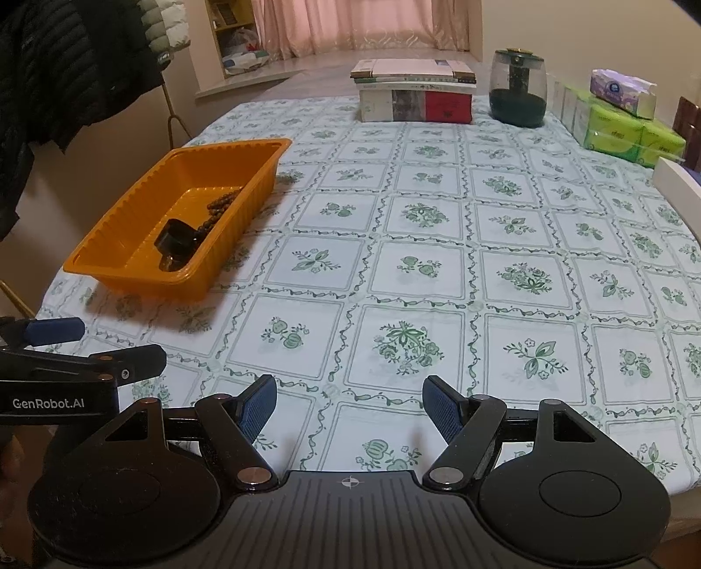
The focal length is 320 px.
[request] For this image, determine the depth of the surface at 173,238. (in cm) Round it.
[reply] The depth of the surface at 173,238 is 28 centimetres.
[request] Range to the surface at 516,428 (cm)? Round it.
[reply] The camera's distance to the surface at 516,428 comes out to 8 centimetres.
[request] Check which of the surface at 305,365 and the surface at 561,254 is farther from the camera.
[reply] Looking at the surface at 305,365 and the surface at 561,254, the one further back is the surface at 561,254.
[request] how far away is the surface at 369,182 from the camera in this shot
(in cm) Round it.
[reply] The photo places the surface at 369,182 at a depth of 40 centimetres.
[request] distance between the surface at 93,198 and the surface at 305,365 (cm)? Round it.
[reply] The vector from the surface at 93,198 to the surface at 305,365 has a length of 149 centimetres.
